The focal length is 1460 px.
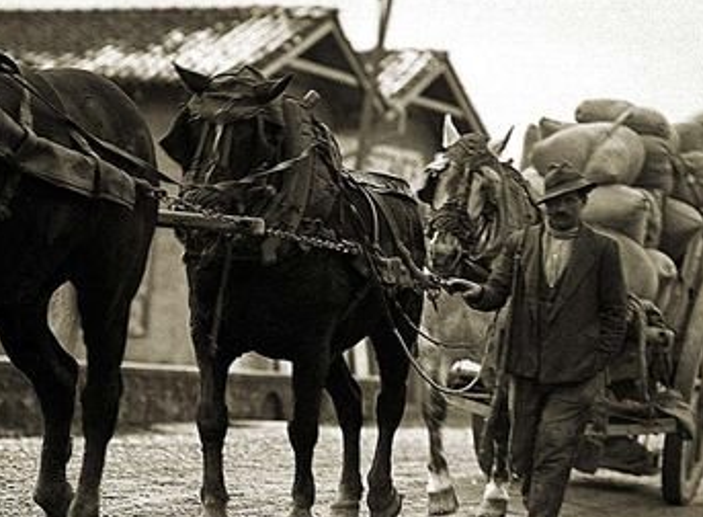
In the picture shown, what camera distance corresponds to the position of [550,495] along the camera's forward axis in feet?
24.7

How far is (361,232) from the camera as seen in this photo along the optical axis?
24.3 ft

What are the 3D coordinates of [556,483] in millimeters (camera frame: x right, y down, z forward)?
(1049, 1155, 7566)

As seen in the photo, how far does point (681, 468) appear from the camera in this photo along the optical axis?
10.8 m

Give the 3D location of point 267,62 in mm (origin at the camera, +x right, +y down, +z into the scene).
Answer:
(-1134, -2624, 19671)

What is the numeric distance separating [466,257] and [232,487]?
8.06 ft

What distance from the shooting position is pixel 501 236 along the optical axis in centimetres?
810

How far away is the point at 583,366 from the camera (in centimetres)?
761

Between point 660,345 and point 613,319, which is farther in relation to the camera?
point 660,345

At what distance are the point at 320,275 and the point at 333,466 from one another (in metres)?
4.92

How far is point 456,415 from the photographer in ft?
73.6

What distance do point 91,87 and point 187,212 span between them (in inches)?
26.7

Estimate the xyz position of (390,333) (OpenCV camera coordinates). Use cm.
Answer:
(22, 42, 823)

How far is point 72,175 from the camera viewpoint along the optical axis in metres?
5.22

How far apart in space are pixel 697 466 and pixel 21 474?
529 centimetres

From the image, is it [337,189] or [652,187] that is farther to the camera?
[652,187]

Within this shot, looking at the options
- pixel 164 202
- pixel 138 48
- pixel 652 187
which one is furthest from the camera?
pixel 138 48

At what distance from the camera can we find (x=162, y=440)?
1275cm

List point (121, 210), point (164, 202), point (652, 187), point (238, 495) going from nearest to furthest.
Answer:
point (121, 210) < point (164, 202) < point (238, 495) < point (652, 187)

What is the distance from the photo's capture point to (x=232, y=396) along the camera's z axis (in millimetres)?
16313

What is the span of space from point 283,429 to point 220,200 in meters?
8.94

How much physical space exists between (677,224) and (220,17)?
12.5 m
